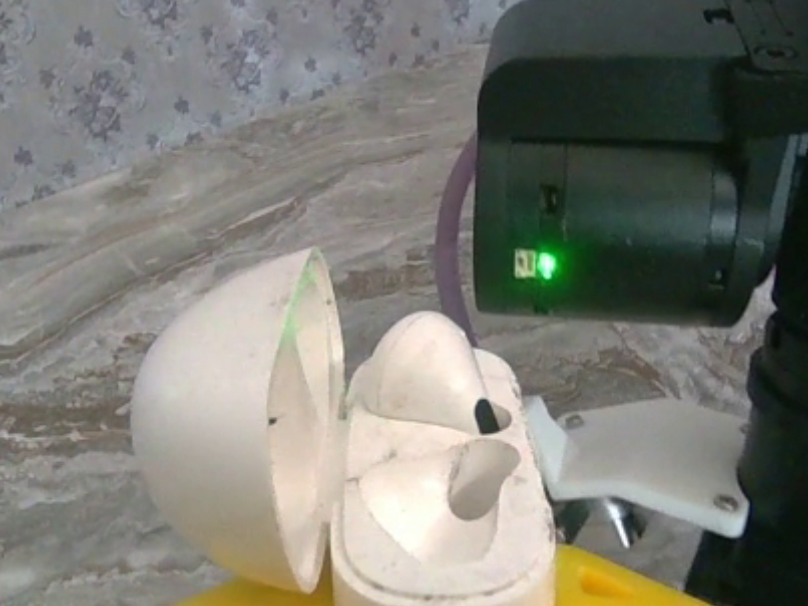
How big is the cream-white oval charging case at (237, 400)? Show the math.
Actual size ≈ 2.9 cm
Edge pixels: (233, 571), (240, 274)
Apparent size = sqrt((240 - 233)^2 + (571 - 274)^2) = 297 px
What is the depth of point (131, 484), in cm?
33.1
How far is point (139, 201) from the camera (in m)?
0.50
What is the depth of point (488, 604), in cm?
6.2
